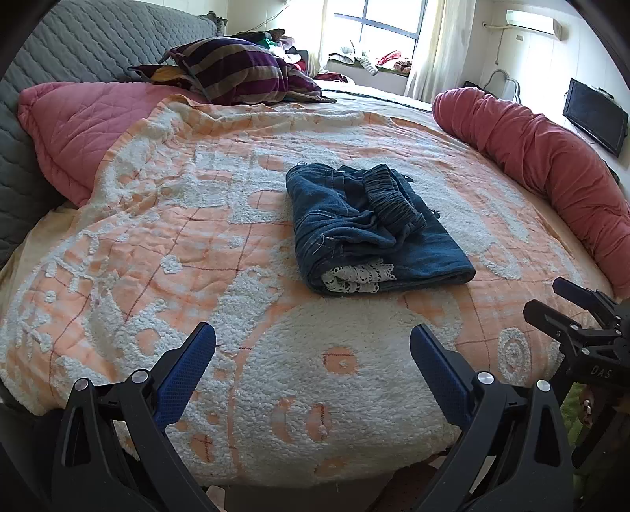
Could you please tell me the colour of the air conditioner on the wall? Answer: White
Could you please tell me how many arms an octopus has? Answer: An octopus has eight arms.
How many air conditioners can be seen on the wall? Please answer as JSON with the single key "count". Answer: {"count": 1}
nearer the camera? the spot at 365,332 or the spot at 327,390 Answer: the spot at 327,390
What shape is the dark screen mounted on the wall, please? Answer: Rectangular
